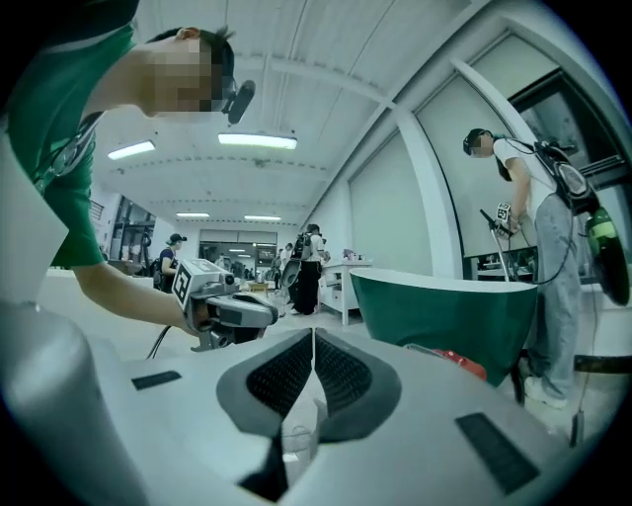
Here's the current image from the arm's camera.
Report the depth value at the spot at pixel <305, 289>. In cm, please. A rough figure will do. 214
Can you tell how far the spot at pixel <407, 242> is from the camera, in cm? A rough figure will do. 159
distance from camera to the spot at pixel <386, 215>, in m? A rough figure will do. 1.91
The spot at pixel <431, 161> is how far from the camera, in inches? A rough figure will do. 43
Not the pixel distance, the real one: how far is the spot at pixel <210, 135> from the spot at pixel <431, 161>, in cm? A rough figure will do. 312
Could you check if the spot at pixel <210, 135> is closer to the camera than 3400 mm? Yes.
